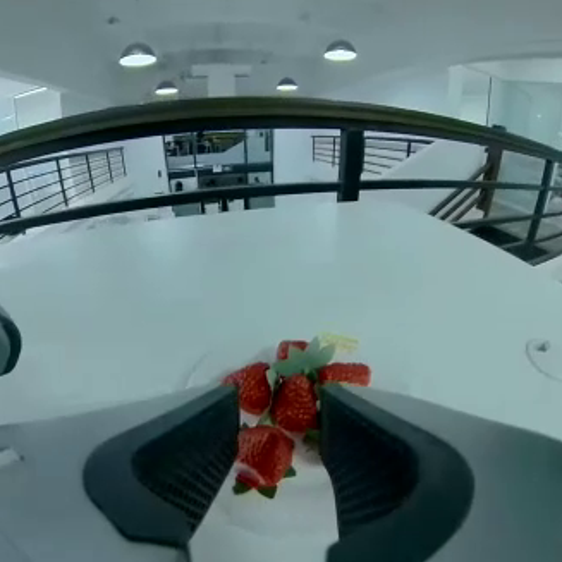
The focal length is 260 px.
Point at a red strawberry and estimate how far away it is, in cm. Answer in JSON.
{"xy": [253, 384], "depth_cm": 14.4}
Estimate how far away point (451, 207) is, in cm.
282.8
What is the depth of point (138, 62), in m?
2.68
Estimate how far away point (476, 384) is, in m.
0.17
